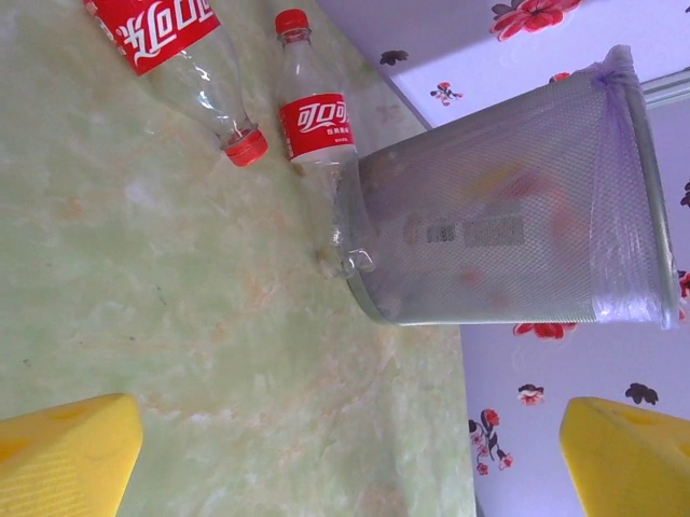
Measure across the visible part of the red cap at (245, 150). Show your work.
Actual size ≈ 2.8 cm
Opposite edges: (231, 160), (264, 139)
Size in the image = √((264 − 231)² + (160 − 139)²) = 39 px
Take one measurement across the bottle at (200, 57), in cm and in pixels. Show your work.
Actual size ≈ 6.0 cm
Opposite edges: (154, 92), (228, 36)
Size in the image = √((228 − 154)² + (92 − 36)²) = 93 px
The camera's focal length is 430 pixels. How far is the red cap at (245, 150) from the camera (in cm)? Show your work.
Distance from the camera = focal length × actual size ÷ size in the image = 430 × 2.8 ÷ 39 = 30.9 cm
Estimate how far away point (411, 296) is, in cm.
43.0
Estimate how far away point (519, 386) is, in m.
0.761
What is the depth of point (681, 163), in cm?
69.2
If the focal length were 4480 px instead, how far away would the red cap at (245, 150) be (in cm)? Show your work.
Distance from the camera = focal length × actual size ÷ size in the image = 4480 × 2.8 ÷ 39 = 321.6 cm
